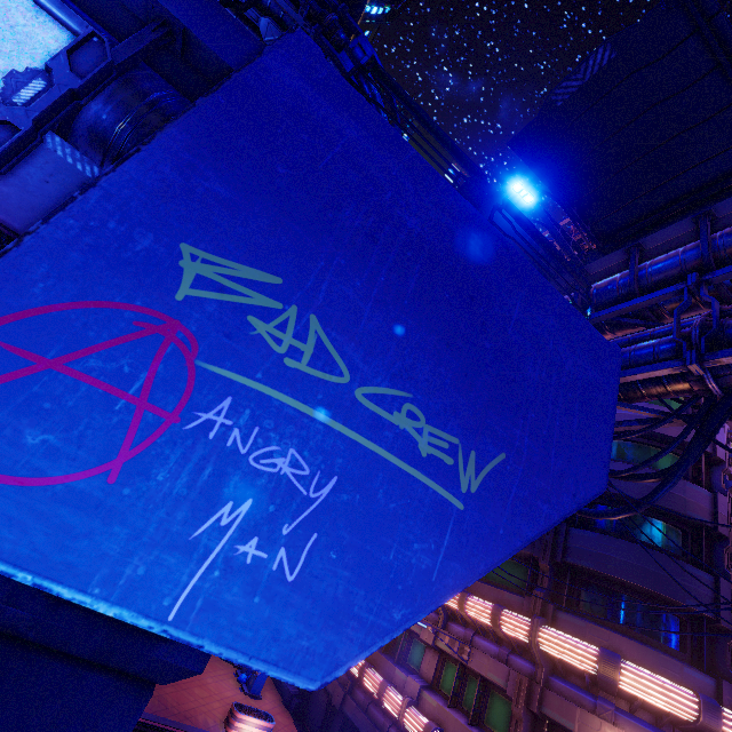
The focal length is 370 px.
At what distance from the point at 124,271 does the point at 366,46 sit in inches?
574

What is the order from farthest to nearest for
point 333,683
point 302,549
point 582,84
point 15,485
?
point 333,683 → point 582,84 → point 302,549 → point 15,485

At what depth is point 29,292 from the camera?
2.74 metres

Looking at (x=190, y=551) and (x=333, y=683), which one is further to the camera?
(x=333, y=683)

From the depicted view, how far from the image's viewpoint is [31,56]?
300 centimetres

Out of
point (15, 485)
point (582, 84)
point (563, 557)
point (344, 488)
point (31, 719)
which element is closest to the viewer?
point (15, 485)

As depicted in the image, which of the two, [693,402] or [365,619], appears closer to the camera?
[365,619]

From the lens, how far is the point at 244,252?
12.0ft

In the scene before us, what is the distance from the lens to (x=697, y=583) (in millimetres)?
12305

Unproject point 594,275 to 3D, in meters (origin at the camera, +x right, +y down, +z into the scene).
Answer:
(7.08, -2.82, 11.36)

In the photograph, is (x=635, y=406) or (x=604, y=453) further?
(x=635, y=406)

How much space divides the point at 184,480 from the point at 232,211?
260 cm

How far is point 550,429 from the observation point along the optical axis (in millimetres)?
5293

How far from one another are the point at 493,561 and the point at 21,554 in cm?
430

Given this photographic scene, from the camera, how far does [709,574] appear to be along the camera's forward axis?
1253 centimetres

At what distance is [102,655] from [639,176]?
1406 centimetres

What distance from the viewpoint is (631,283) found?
9.51 m

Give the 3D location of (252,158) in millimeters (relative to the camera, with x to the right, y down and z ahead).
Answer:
(-1225, -2234, 3939)

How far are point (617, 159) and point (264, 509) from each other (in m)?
11.3

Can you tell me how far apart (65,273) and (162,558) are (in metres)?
2.33

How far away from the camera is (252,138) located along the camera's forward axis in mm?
3996

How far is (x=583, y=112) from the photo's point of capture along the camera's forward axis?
8.66 m

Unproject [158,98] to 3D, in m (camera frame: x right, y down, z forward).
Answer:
(-2.28, -2.94, 4.03)
